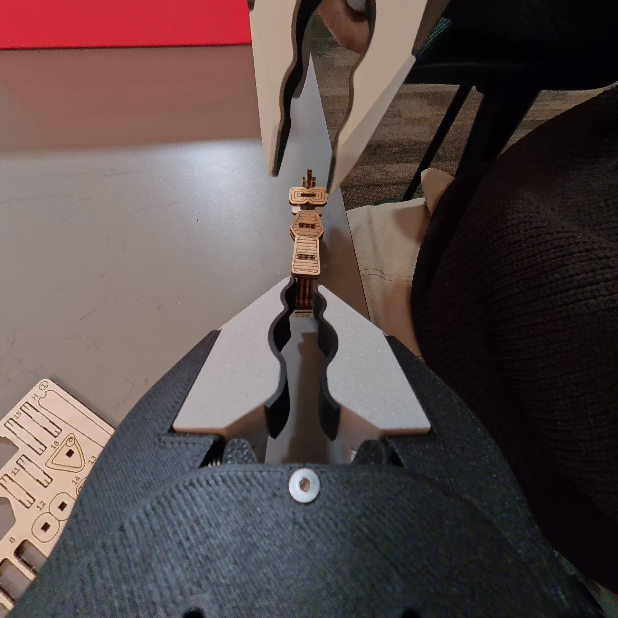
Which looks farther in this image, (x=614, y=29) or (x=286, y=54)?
(x=614, y=29)

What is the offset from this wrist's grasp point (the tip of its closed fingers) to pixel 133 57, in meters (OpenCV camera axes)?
(-0.173, -0.233, 0.102)

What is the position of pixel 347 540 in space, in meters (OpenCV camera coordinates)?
(0.006, 0.039, 0.043)

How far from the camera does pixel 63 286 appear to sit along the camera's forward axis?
0.170 metres

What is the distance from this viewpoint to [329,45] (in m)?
1.505

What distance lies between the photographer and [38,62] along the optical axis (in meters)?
0.245

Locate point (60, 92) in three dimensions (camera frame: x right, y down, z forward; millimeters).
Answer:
(-223, -195, 233)

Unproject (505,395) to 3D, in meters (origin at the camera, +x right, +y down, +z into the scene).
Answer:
(0.129, 0.057, 0.170)

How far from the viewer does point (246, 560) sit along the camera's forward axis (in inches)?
1.63

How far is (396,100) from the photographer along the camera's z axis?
1.364 m

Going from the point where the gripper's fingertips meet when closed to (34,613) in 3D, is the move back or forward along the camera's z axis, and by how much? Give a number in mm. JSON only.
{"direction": "back", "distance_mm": 114}

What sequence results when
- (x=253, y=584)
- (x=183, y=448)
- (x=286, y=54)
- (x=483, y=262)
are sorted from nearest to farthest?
(x=253, y=584) → (x=183, y=448) → (x=286, y=54) → (x=483, y=262)

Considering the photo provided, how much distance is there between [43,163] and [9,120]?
0.063 metres

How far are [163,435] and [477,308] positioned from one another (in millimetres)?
194

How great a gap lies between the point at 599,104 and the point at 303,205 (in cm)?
23.7

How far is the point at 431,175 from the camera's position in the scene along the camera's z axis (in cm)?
28.8

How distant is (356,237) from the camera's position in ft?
0.959

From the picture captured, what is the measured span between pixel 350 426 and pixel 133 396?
13.8 centimetres

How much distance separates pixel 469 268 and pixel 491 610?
0.187 metres

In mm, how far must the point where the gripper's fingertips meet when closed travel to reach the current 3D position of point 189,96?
230

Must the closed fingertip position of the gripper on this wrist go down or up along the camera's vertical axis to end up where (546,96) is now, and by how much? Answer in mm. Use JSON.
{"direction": "up", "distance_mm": 1149}

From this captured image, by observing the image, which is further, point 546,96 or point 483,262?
point 546,96

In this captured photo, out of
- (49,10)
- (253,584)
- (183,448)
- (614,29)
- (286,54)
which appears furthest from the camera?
(49,10)

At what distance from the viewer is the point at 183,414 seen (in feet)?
0.220

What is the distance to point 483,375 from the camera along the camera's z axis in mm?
180

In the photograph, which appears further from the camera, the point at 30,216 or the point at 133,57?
the point at 133,57

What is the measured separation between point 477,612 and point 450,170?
1.513m
